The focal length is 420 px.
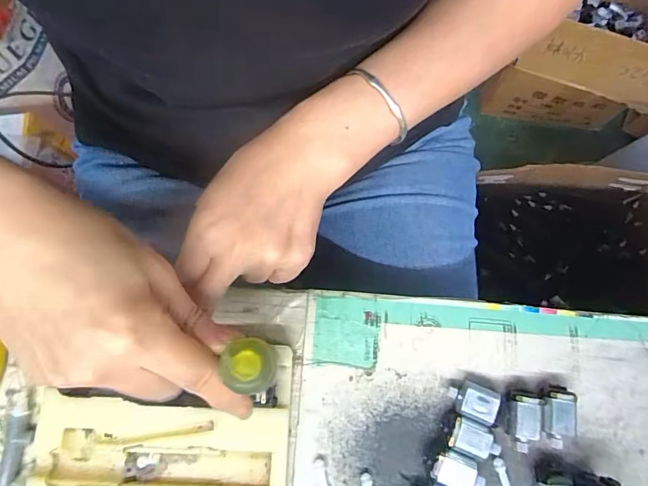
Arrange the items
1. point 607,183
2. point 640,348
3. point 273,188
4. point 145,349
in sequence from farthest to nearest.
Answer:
point 607,183, point 640,348, point 273,188, point 145,349

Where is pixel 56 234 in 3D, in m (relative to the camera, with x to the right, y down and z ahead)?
(-0.107, -0.003, 0.170)

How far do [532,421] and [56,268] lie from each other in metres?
0.255

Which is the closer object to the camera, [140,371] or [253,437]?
[140,371]

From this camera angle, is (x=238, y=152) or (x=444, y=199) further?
(x=444, y=199)

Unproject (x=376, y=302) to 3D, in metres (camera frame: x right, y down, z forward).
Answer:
(0.034, 0.038, 0.271)

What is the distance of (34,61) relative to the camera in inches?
28.16

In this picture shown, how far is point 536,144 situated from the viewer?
3.428 feet

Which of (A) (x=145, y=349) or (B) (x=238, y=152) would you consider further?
(B) (x=238, y=152)

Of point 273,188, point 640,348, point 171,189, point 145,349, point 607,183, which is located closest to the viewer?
point 145,349

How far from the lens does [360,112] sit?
0.796ft

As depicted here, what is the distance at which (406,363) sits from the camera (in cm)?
26.4

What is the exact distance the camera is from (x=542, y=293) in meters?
0.636

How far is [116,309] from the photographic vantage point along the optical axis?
161mm

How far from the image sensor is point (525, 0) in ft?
0.793

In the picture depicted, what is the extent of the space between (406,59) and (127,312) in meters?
0.197

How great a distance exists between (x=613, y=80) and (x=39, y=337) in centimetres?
105.9

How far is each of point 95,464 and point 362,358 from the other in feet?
0.529

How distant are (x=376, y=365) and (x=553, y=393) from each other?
4.11 inches

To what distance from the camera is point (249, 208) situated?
227 mm

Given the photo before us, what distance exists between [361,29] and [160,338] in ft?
0.538

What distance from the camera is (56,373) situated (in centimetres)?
16.6

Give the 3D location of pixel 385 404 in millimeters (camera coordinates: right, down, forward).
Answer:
(37, 98, 258)
